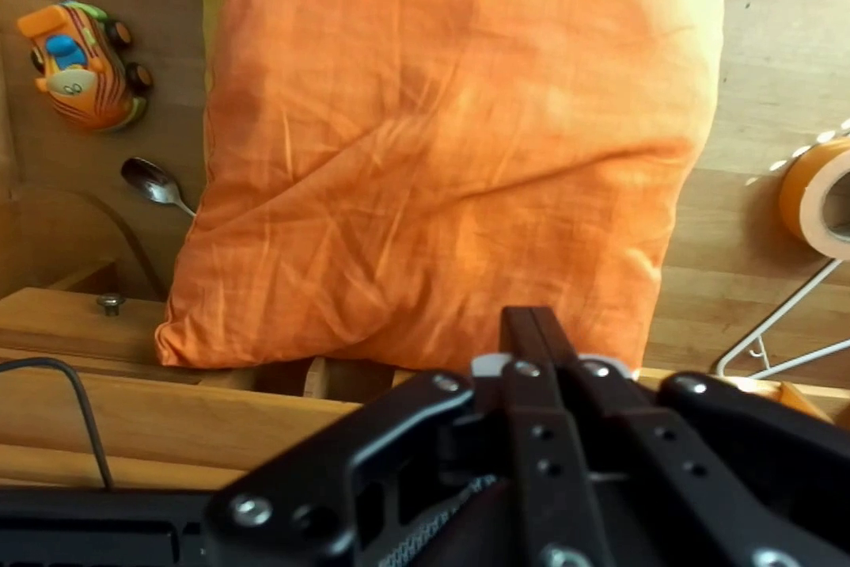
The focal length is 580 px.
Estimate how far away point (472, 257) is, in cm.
41.1
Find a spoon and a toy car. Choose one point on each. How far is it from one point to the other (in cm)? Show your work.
Spoon: pixel (146, 176), depth ≈ 62.6 cm
Toy car: pixel (96, 86), depth ≈ 56.1 cm
Offset in the image plane ≈ 7.6 cm
Depth offset = 62.6 - 56.1 = 6.5 cm
Distance = sqrt(offset in the image plane^2 + depth offset^2) = sqrt(7.6^2 + 6.5^2) = 10.0 cm
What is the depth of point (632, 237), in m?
0.418
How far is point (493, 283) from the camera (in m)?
0.424
